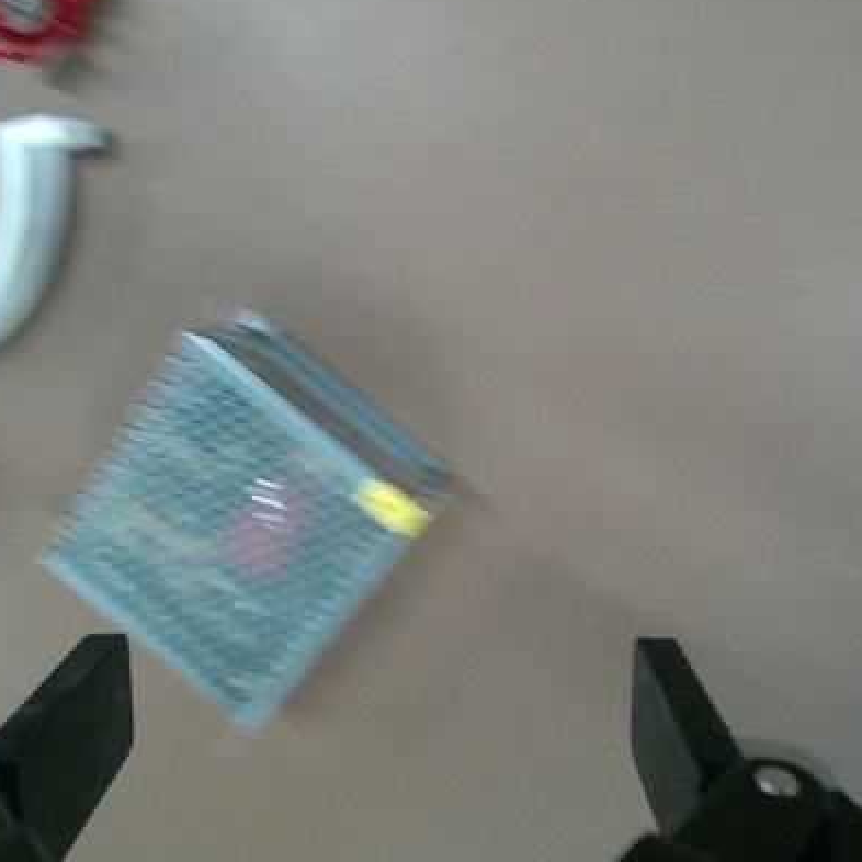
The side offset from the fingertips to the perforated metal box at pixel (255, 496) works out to 52 mm left.
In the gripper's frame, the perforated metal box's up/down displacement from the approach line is 5 mm up.
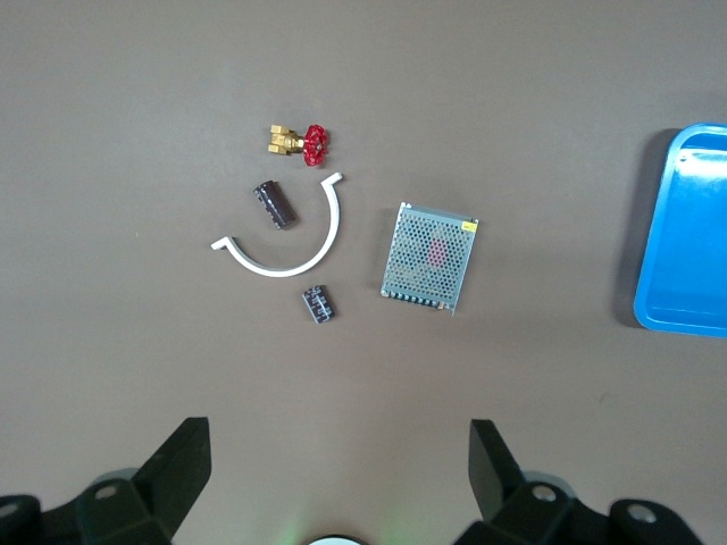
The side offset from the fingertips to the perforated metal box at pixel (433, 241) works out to 94 mm right.
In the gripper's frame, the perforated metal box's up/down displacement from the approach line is 73 mm up.
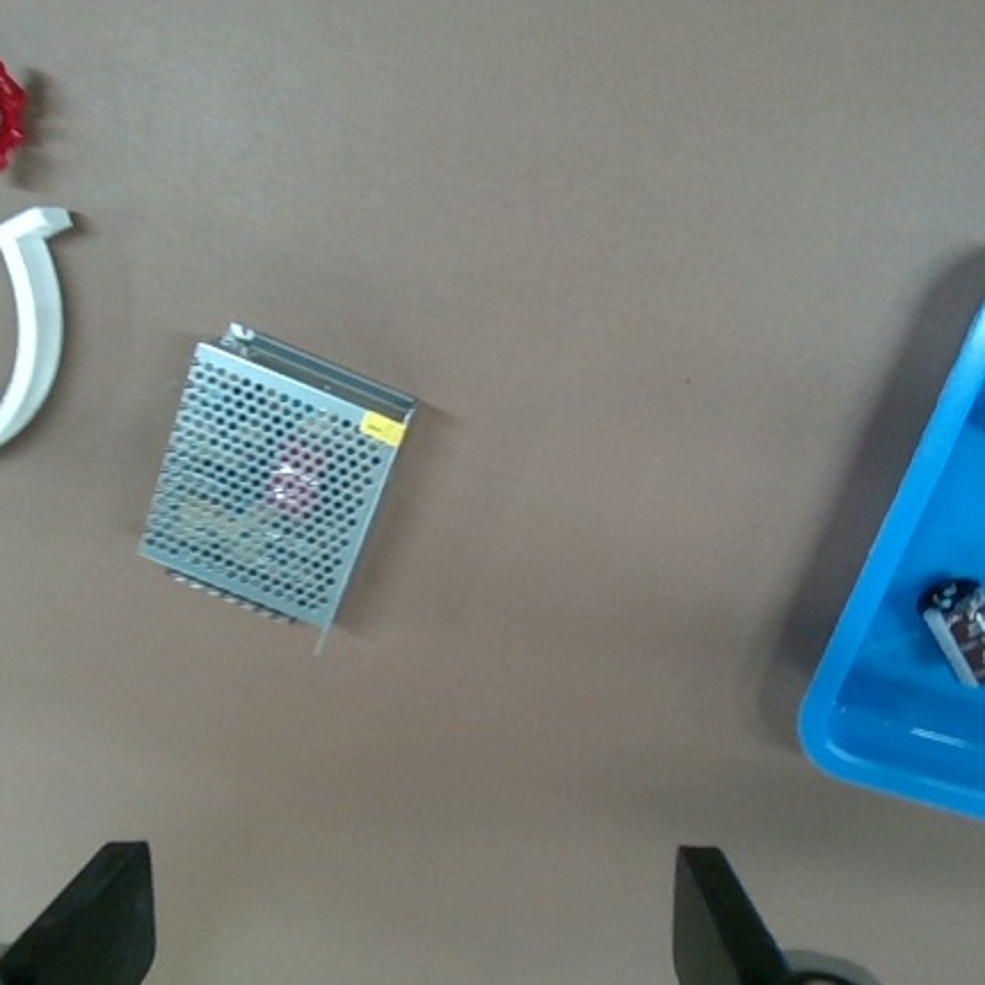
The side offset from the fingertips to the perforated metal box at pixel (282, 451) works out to 75 mm left.
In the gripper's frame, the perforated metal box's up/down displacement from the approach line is 89 mm up.
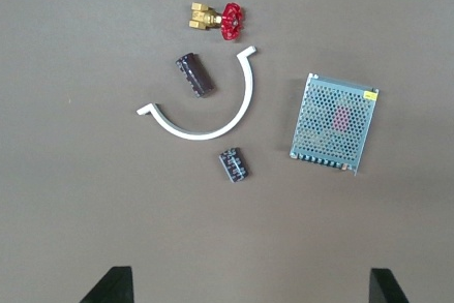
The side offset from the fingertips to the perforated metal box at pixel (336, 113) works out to 95 mm right.
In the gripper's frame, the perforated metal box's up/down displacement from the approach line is 63 mm up.
